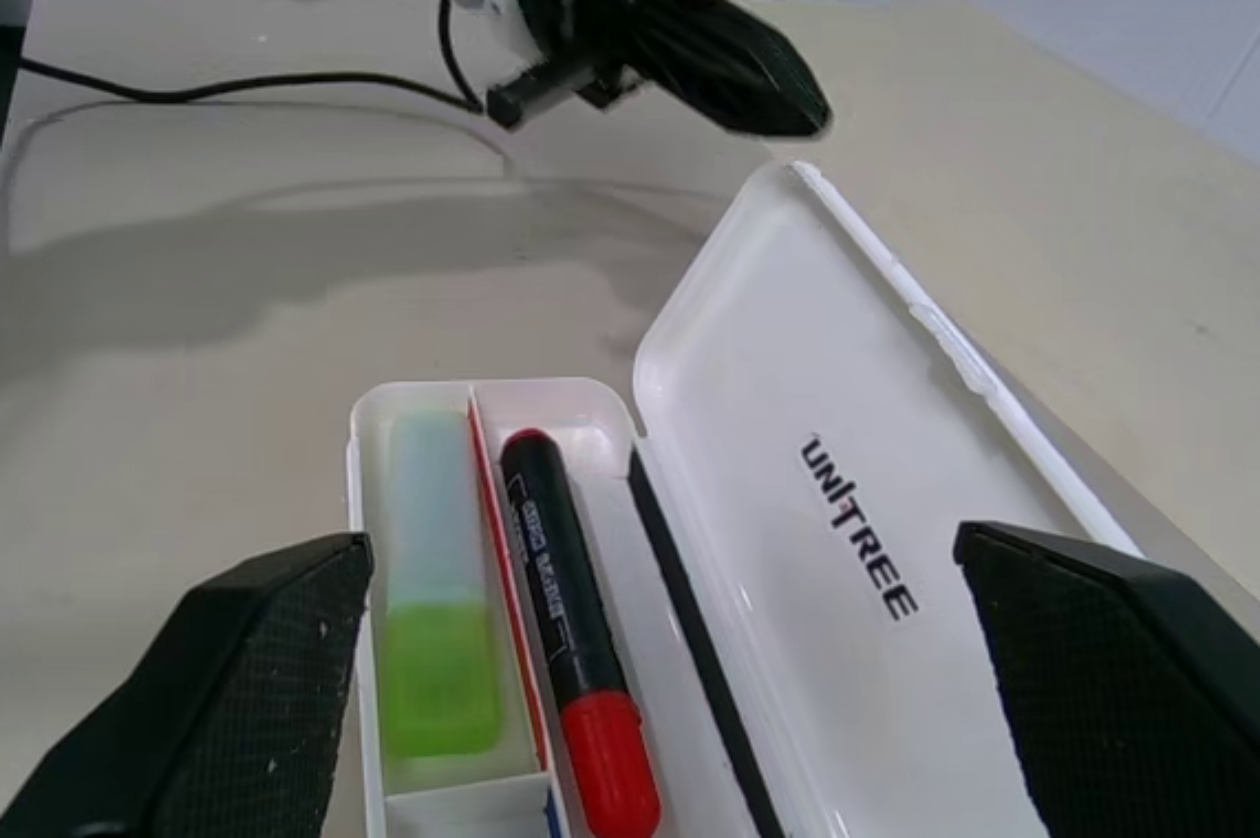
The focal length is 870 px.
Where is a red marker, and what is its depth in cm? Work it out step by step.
Pixel: (577, 645)
Edges: (546, 648), (609, 633)
Size in the image = √((609 - 546)² + (648 - 633)²) = 65 px
Real size ≈ 1.7 cm
Distance from the camera = focal length · real size / size in the image = 870 · 1.7 / 65 = 22.8 cm
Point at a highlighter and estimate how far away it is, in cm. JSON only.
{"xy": [435, 616], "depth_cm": 22.3}
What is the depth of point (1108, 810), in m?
0.073
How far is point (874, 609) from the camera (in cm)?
19.8
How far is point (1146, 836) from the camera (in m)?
0.069
